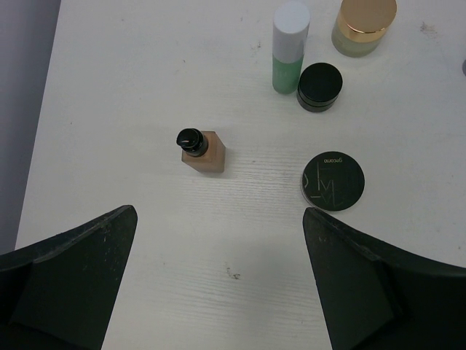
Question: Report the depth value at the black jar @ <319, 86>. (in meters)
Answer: Around 0.298 meters.

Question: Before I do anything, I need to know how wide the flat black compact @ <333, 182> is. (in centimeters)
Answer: Something like 6.2 centimeters.

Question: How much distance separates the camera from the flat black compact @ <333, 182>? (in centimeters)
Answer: 28.7 centimeters or so.

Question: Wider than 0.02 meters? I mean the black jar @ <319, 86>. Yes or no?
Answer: yes

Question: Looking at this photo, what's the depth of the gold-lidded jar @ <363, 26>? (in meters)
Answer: I'd say 0.286 meters.

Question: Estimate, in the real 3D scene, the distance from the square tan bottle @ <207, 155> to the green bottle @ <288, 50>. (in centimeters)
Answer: Just about 11.7 centimeters.

